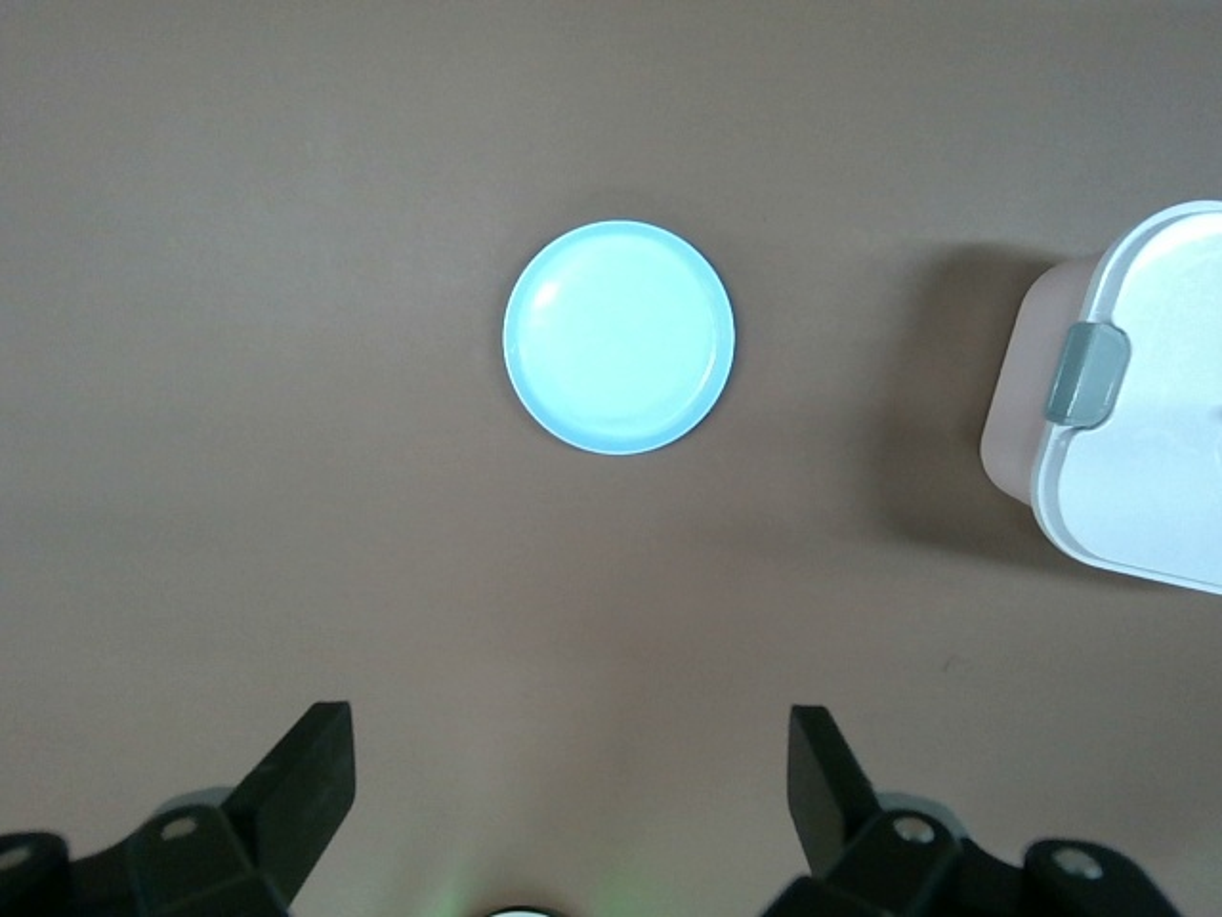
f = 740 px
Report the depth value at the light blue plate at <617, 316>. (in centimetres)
roughly 60.6 cm

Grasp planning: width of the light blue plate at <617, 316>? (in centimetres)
roughly 18.6 cm

